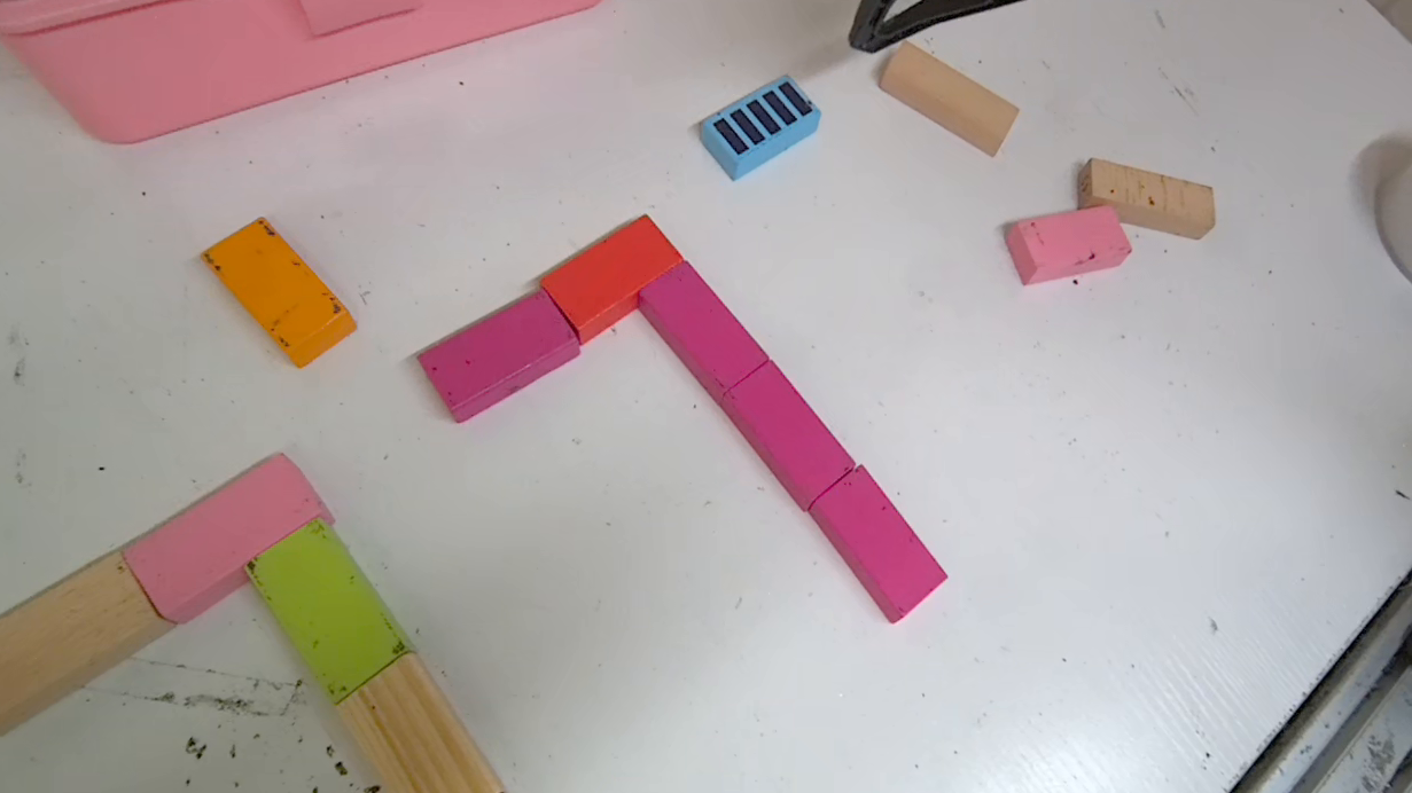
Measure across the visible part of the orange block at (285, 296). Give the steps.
Actual span ≈ 6.1 cm
Opposite edges: (230, 235), (330, 347)
Span in the image = √((330 - 230)² + (347 - 235)²) = 150 px
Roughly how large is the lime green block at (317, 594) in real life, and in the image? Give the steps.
Actual span ≈ 5.9 cm
Opposite edges: (282, 541), (374, 677)
Span in the image = √((374 - 282)² + (677 - 541)²) = 164 px
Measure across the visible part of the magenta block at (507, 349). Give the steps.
Actual span ≈ 5.8 cm
Opposite edges: (437, 390), (564, 317)
Span in the image = √((564 - 437)² + (390 - 317)²) = 146 px
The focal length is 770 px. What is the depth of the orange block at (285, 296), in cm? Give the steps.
Distance from the camera = focal length · actual span / span in the image = 770 · 6.1 / 150 = 31.3 cm
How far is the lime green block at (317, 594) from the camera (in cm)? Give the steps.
Distance from the camera = focal length · actual span / span in the image = 770 · 5.9 / 164 = 27.7 cm
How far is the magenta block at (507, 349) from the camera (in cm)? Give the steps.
Distance from the camera = focal length · actual span / span in the image = 770 · 5.8 / 146 = 30.6 cm
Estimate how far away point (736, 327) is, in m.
0.346
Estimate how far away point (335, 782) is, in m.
0.273
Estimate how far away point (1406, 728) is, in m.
0.354
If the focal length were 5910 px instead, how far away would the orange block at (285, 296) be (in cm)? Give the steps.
Distance from the camera = focal length · actual span / span in the image = 5910 · 6.1 / 150 = 240.3 cm
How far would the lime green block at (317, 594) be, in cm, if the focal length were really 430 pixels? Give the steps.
Distance from the camera = focal length · actual span / span in the image = 430 · 5.9 / 164 = 15.5 cm
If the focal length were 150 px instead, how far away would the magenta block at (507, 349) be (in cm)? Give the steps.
Distance from the camera = focal length · actual span / span in the image = 150 · 5.8 / 146 = 6.0 cm
